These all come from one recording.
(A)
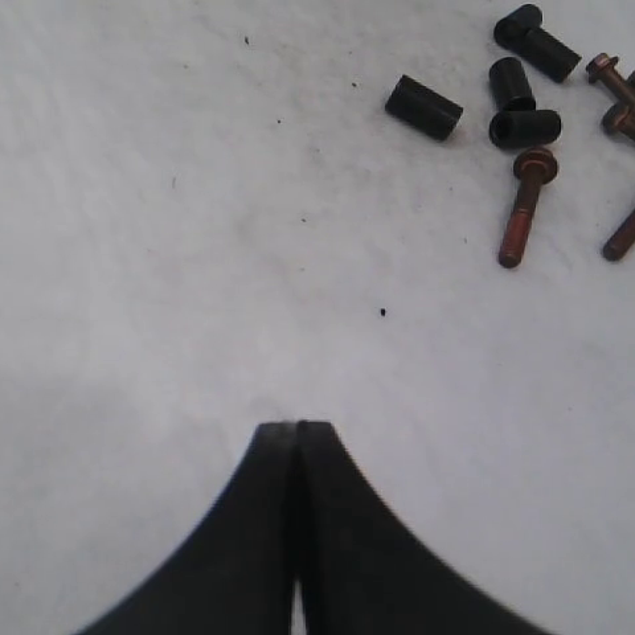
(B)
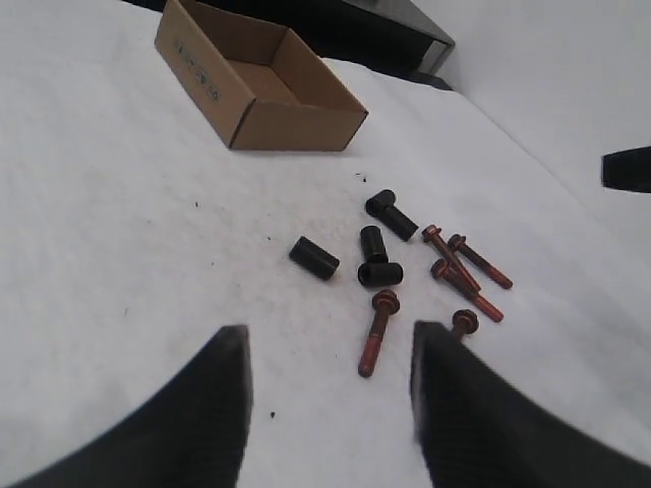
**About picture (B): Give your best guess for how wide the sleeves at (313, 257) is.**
1.8 centimetres

